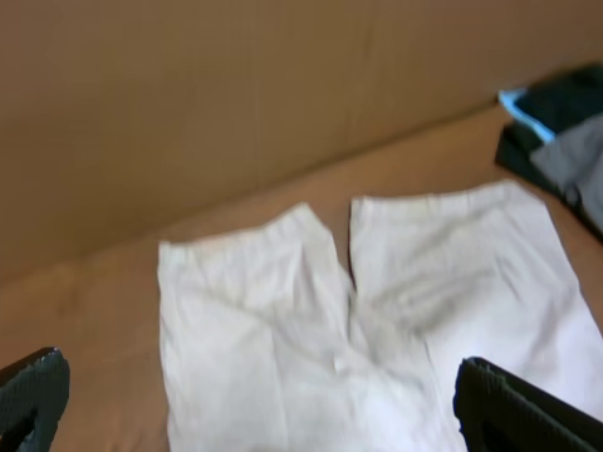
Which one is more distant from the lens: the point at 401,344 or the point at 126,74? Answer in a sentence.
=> The more distant is the point at 401,344.
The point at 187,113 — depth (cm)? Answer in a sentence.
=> It's roughly 42.6 cm from the lens.
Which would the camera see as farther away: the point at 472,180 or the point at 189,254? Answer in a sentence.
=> The point at 472,180 is further.
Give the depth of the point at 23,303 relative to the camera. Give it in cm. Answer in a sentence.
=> The camera is 51.5 cm from the point at 23,303.
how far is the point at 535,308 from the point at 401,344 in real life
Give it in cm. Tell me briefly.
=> Estimated: 18.6 cm.
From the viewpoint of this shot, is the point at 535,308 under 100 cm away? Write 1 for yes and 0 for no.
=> 1
